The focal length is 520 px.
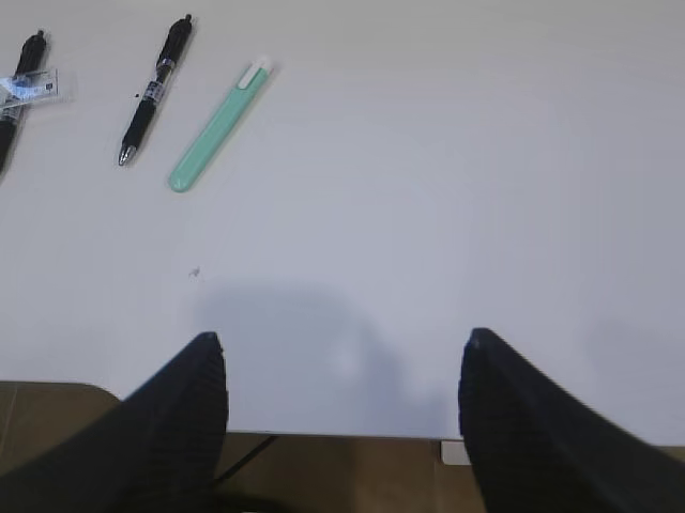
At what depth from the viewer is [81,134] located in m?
0.40

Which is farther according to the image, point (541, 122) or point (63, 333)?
point (541, 122)

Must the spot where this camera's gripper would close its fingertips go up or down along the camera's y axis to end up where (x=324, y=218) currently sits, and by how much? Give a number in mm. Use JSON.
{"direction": "up", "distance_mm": 38}

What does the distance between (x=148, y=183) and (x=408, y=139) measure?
0.620 ft

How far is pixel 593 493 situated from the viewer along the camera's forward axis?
0.06 m

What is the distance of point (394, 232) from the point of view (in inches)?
13.84

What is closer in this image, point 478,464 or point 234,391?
point 478,464

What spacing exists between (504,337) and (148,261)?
0.767ft

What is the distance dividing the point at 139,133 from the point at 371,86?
0.577 feet

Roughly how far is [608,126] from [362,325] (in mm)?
228

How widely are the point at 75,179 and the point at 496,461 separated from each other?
0.37m

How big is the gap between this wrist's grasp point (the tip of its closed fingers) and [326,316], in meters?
0.21

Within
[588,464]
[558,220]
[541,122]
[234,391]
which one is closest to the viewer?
[588,464]

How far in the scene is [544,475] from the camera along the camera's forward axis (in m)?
0.08

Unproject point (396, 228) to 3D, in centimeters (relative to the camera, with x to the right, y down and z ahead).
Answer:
(3.5, -0.6, 35.2)

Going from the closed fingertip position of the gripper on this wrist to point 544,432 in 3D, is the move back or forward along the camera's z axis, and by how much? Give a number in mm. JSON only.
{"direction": "back", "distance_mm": 44}

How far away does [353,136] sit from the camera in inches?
15.16

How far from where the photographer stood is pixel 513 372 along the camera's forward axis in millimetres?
95

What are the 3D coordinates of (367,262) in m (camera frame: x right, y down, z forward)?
(0.016, 0.017, 0.343)

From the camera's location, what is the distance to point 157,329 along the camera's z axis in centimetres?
33.1

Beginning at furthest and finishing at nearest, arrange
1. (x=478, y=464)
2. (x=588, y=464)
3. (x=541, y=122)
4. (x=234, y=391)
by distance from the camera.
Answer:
(x=541, y=122) → (x=234, y=391) → (x=478, y=464) → (x=588, y=464)

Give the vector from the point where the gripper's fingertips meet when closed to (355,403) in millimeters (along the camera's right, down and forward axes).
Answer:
(8, 72, 187)

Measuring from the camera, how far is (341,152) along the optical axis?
0.38m

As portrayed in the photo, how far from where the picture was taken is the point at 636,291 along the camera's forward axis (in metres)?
0.33

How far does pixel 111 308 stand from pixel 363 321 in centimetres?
16.1

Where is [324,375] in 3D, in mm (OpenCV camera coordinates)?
(-11, 84, 315)

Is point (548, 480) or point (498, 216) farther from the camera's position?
point (498, 216)
